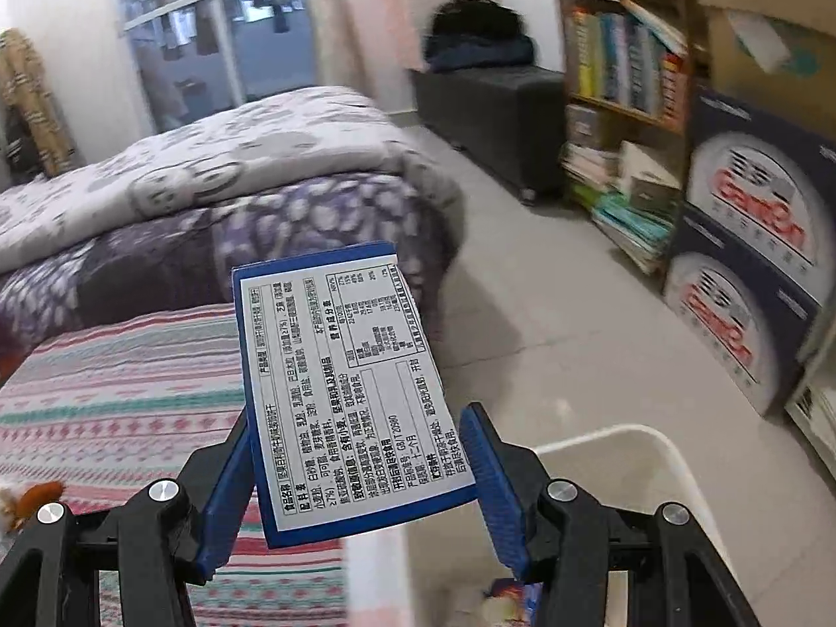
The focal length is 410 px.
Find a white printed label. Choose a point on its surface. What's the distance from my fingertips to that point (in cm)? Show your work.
Where the fingertips would meet: pixel (369, 424), depth ≈ 12.9 cm
White printed label: pixel (353, 418), depth ≈ 10.6 cm
Forward = object depth − fingertip depth = 10.6 − 12.9 = -2.3 cm
Right of the fingertips ≈ -0.5 cm
Down from the fingertips ≈ -0.8 cm
Distance = √(forward² + right² + down²) = √((-2.3)² + (-0.5)² + (-0.8)²) = 2.5 cm
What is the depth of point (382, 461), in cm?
10.1
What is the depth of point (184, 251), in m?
0.524
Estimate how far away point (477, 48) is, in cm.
141.2
